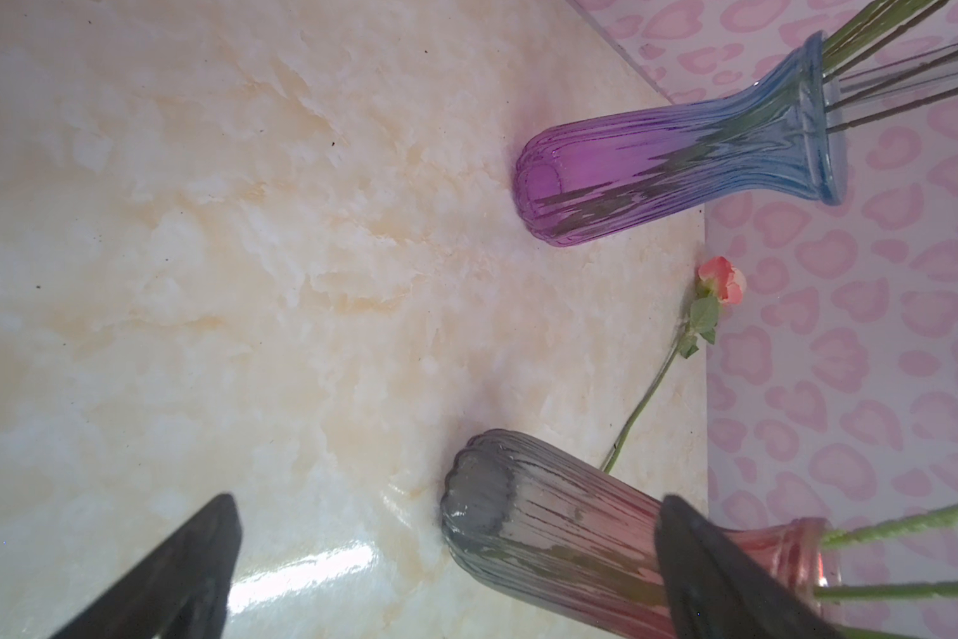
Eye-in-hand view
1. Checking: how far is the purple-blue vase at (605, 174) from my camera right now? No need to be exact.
35 centimetres
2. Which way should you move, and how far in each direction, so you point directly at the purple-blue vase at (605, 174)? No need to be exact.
right by 14 centimetres and up by 0 centimetres
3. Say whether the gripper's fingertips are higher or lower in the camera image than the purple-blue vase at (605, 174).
lower
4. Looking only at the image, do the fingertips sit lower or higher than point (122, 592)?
higher
